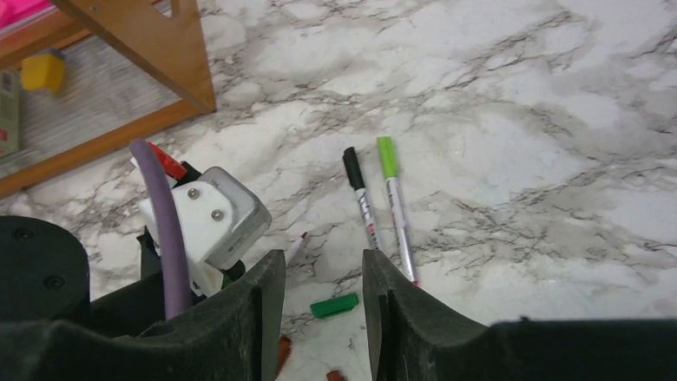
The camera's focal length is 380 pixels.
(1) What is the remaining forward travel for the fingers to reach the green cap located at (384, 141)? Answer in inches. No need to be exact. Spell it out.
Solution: seven inches
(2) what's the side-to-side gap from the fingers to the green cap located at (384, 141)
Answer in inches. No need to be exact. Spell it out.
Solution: right by two inches
